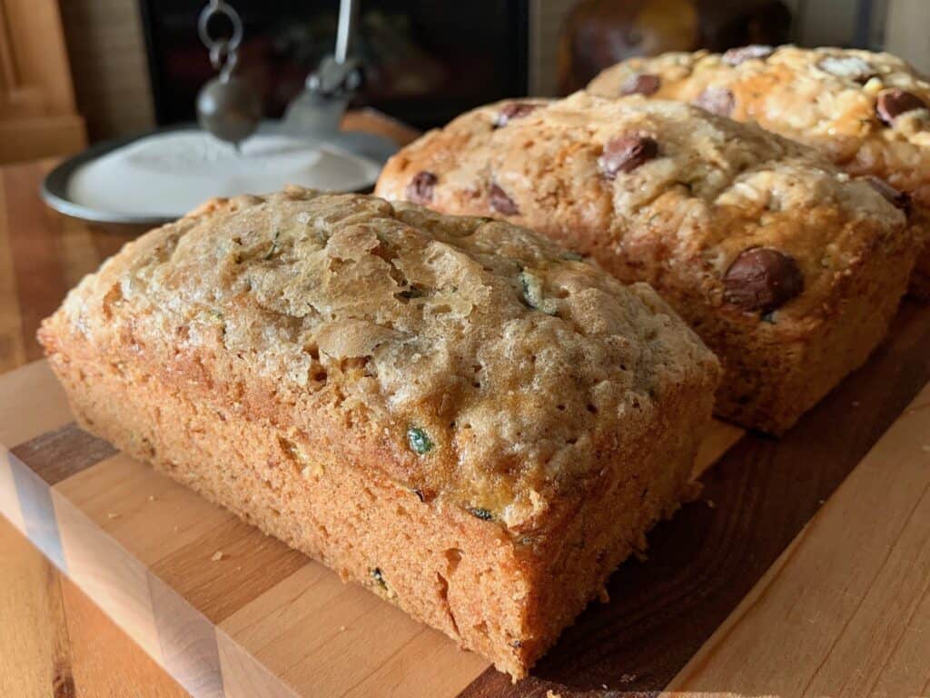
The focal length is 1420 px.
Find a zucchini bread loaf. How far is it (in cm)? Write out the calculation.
Location: (398, 397)
Edges: (68, 300), (687, 486)
Span in the image = √((687 − 68)² + (486 − 300)²) = 646 px
Actual span ≈ 13.7 cm
Depth = focal length × actual span / span in the image = 1420 × 13.7 / 646 = 30.1 cm
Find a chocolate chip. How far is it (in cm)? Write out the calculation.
Location: (762, 280)
Edges: (724, 285), (801, 274)
Span in the image = √((801 − 724)² + (285 − 274)²) = 78 px
Actual span ≈ 1.9 cm
Depth = focal length × actual span / span in the image = 1420 × 1.9 / 78 = 34.6 cm
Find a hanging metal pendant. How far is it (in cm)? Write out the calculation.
Location: (229, 109)
Edges: (205, 84), (252, 133)
Span in the image = √((252 − 205)² + (133 − 84)²) = 68 px
Actual span ≈ 2.5 cm
Depth = focal length × actual span / span in the image = 1420 × 2.5 / 68 = 52.2 cm
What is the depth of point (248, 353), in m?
0.300
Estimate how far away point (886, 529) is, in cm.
32.1
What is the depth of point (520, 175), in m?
0.375
